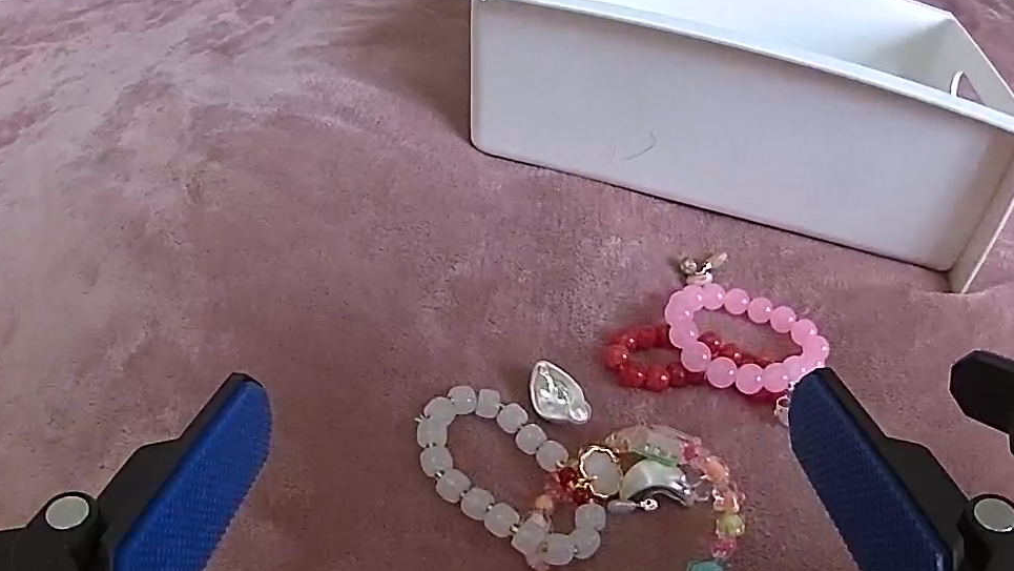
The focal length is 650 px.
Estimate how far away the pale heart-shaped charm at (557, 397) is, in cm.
24.0
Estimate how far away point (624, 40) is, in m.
0.285
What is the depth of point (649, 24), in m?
0.269
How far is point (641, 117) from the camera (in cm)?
30.8
